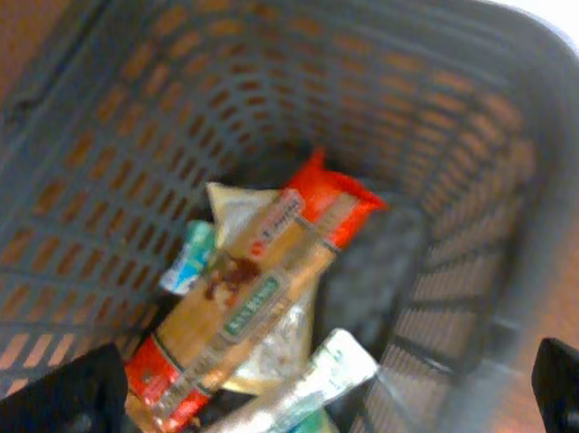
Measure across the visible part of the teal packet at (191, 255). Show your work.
True size: about 7.3 cm
Edges: (173, 292), (208, 224)
Apparent size = sqrt((208 - 173)^2 + (292 - 224)^2) = 76 px
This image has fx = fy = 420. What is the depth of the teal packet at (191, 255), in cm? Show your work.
Depth = focal length * true size / apparent size = 420 * 7.3 / 76 = 40.3 cm
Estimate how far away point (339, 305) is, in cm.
43.1
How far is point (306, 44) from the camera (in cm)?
28.9
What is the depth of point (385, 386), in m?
0.34
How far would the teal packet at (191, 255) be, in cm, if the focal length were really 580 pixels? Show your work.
Depth = focal length * true size / apparent size = 580 * 7.3 / 76 = 55.7 cm
